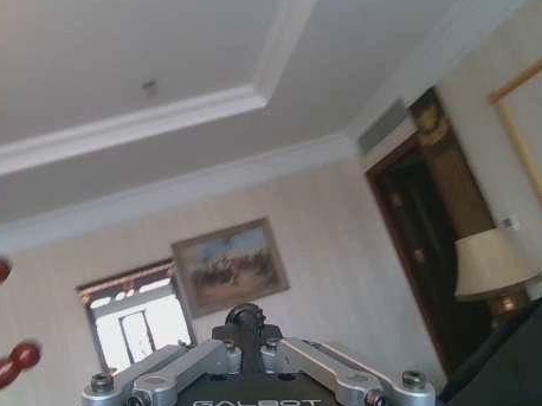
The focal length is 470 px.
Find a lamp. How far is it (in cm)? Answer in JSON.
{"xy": [492, 272], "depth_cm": 242.3}
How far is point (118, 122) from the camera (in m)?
2.77
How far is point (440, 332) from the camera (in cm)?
366.2
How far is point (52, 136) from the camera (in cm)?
268.9
